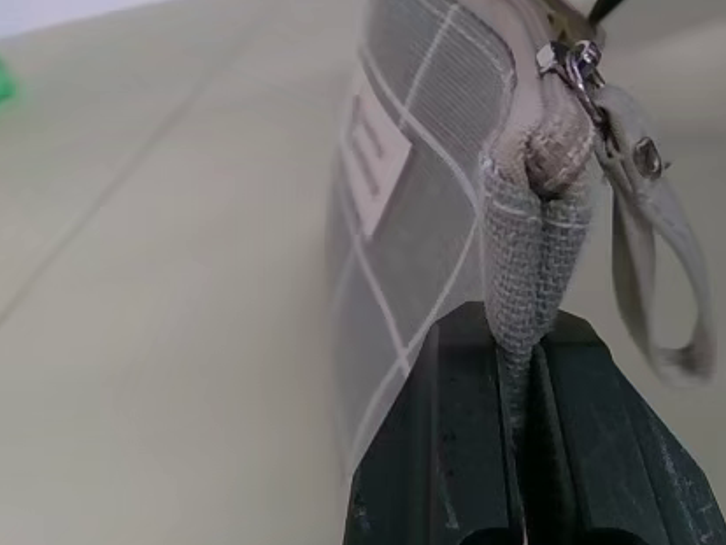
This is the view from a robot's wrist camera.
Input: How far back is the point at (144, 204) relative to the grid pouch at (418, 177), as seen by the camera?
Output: about 19.5 centimeters
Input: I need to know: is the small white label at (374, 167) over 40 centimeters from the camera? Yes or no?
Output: no
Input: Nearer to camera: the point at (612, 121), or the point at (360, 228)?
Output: the point at (612, 121)
